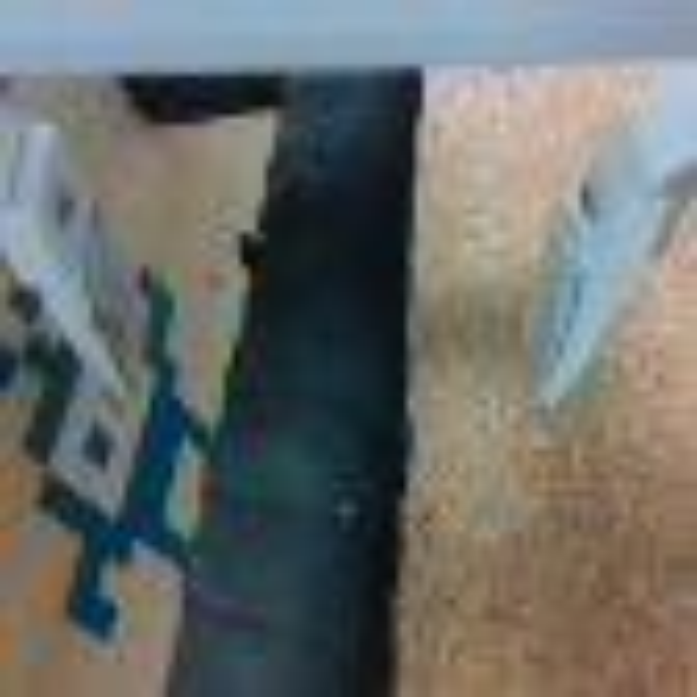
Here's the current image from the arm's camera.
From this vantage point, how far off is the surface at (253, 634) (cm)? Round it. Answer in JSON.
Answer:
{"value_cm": 11}
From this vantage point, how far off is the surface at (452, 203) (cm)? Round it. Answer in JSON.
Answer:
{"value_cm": 37}
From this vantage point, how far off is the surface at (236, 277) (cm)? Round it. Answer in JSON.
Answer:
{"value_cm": 27}
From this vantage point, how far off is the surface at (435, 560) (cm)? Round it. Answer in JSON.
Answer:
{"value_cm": 28}
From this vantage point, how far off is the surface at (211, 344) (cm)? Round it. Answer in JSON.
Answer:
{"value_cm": 25}
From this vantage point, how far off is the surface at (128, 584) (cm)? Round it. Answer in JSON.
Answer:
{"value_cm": 20}
